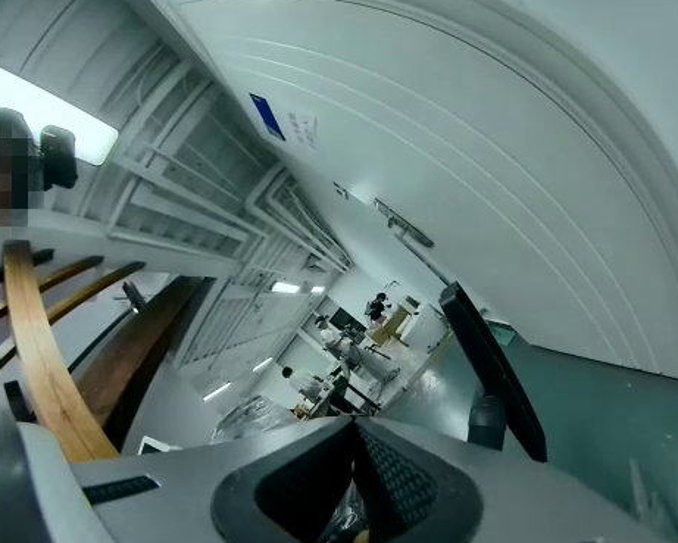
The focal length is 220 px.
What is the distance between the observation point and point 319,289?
4.775 metres

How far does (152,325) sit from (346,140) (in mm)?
1441

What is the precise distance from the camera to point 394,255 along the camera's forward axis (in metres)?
1.873

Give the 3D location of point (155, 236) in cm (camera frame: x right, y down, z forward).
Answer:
(-157.0, -34.3, 164.7)

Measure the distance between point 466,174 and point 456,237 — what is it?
0.321 meters

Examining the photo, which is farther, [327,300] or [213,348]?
[327,300]

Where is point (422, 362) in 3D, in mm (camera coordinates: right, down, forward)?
(1208, 1303, 2895)

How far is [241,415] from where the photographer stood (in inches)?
38.92

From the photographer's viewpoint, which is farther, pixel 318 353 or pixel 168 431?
pixel 318 353

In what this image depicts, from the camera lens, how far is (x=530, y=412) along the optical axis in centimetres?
16.1

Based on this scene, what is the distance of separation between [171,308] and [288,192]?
1.574 meters

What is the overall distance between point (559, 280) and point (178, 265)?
8.101 feet

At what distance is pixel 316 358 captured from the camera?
15.949ft

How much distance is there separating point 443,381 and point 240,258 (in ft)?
8.358

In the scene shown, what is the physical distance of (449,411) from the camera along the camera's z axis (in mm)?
1214

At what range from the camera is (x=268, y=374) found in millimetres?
5008

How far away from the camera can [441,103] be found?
1.251ft

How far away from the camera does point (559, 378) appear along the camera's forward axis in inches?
23.88

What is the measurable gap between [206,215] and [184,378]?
6.917 feet

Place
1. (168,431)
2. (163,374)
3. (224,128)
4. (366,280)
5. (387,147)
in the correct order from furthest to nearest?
(366,280)
(163,374)
(168,431)
(224,128)
(387,147)

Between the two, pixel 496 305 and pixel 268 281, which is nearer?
pixel 496 305

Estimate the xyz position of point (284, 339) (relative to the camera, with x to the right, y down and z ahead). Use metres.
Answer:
(-1.316, 1.589, 5.094)

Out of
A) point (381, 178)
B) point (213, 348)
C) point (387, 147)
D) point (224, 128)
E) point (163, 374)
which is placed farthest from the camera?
point (213, 348)
